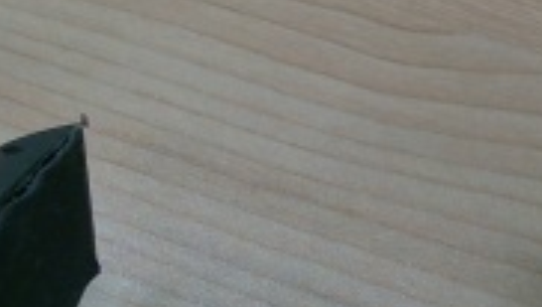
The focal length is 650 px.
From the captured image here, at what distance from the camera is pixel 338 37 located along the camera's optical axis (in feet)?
0.463

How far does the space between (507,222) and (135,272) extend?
0.066 m

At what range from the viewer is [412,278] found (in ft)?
0.364

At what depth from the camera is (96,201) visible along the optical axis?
123 mm

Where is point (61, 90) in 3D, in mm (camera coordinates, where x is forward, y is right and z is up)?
(137, -43, 13)

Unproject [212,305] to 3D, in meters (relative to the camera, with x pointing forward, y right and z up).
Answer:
(0.111, -0.009, -0.025)

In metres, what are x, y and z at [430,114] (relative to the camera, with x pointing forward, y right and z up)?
(0.129, 0.032, 0.008)

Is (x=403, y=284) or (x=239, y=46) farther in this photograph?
(x=239, y=46)

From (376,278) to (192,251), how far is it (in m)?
0.032

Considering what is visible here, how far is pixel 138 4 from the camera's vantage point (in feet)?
0.490

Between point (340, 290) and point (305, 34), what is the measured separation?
5.9 cm

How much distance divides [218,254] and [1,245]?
5.1cm

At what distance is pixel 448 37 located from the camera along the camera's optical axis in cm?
13.9

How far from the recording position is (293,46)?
14.0 centimetres

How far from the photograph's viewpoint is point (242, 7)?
0.147 metres

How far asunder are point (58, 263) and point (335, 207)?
5.3 cm

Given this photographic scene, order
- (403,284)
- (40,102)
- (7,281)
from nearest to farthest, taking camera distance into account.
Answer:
(7,281) → (403,284) → (40,102)

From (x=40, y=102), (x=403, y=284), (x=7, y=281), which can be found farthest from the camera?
(x=40, y=102)

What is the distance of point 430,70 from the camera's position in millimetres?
135

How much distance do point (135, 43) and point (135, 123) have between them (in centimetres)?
2.2

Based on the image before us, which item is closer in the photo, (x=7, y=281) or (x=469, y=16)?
(x=7, y=281)

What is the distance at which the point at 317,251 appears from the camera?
115mm

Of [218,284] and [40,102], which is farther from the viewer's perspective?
[40,102]
